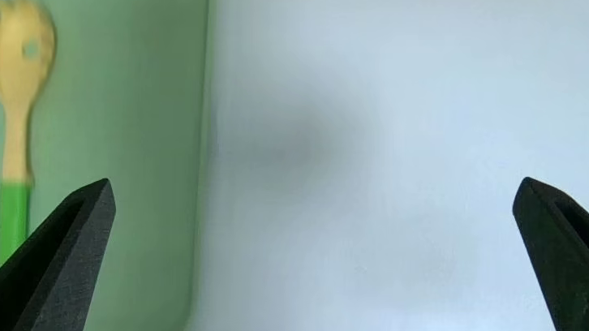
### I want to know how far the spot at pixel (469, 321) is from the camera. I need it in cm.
27.5

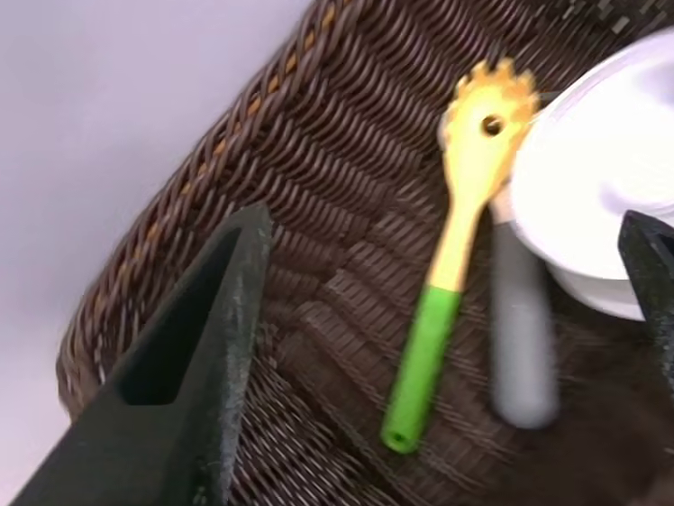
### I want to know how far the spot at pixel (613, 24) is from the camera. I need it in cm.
25.1

